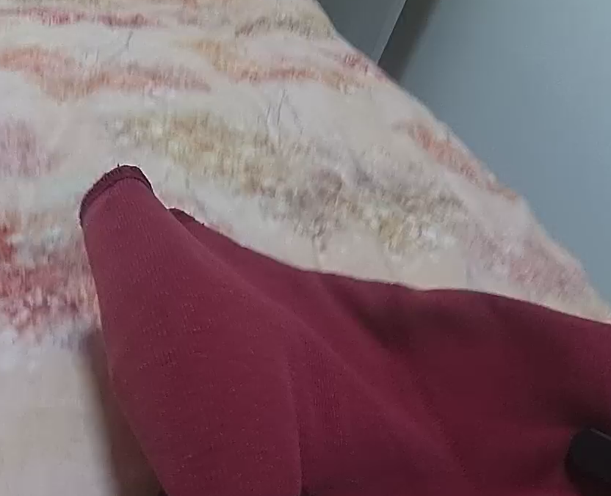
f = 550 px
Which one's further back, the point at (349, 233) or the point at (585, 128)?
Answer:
the point at (585, 128)
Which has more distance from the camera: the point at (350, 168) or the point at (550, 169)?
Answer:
the point at (550, 169)
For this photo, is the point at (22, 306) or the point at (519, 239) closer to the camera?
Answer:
the point at (22, 306)
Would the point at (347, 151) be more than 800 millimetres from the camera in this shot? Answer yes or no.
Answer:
no
